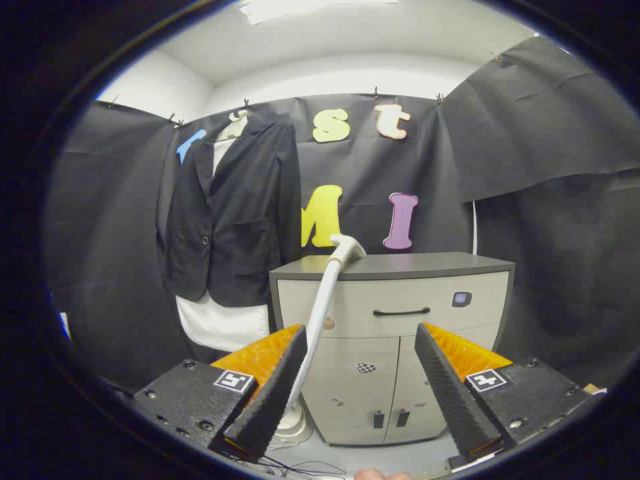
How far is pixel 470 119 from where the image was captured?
0.668 metres

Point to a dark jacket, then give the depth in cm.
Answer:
(235,213), 53.1 cm

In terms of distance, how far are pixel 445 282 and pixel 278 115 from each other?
47.47 inches

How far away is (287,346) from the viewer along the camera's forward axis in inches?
4.27

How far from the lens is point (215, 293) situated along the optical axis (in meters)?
0.509

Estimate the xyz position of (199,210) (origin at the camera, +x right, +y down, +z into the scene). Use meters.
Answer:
(-0.347, -0.097, 0.549)

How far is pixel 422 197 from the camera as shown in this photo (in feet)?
3.106

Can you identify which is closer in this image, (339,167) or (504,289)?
(504,289)

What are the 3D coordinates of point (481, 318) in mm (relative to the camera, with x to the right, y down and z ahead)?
(340, 197, 347)

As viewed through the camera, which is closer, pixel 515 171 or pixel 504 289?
pixel 504 289

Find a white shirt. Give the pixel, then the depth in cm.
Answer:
[221,324], 50.1 cm

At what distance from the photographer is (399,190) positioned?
940mm

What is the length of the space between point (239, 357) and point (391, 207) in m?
0.961

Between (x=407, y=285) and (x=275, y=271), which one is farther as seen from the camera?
(x=275, y=271)

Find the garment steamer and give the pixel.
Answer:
(325, 303)

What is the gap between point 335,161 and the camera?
973 millimetres

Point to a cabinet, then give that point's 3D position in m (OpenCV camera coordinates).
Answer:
[391,347], at (0.138, 0.255, 0.382)

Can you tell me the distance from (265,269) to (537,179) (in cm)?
86.8

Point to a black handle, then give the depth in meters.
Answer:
(401, 311), 0.380 meters

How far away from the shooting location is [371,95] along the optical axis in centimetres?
95.9

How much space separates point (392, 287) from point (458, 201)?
0.793m

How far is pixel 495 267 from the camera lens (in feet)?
1.122
